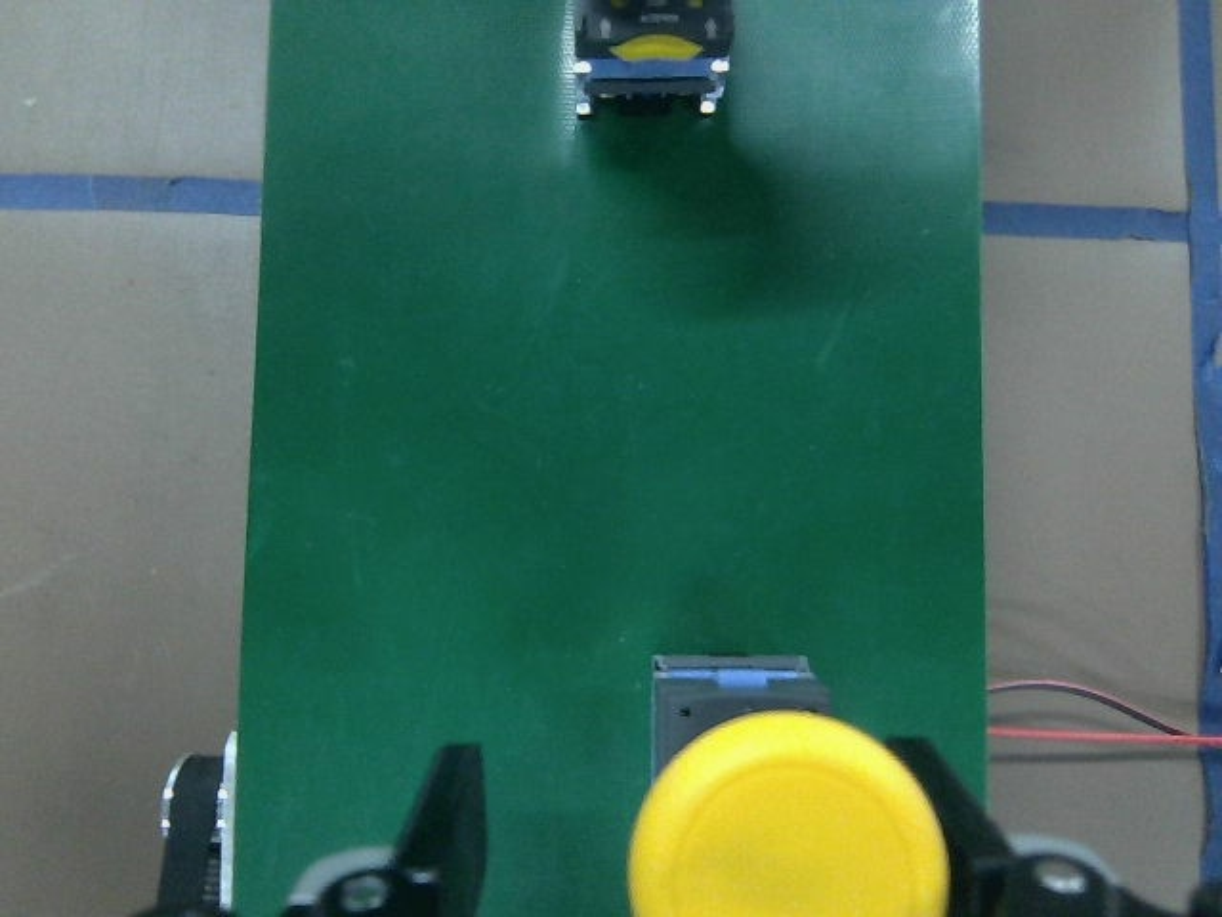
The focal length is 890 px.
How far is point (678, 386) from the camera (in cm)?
17.9
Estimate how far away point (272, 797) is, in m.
0.173
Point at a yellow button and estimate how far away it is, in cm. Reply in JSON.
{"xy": [783, 816], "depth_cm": 11.6}
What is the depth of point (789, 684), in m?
0.151
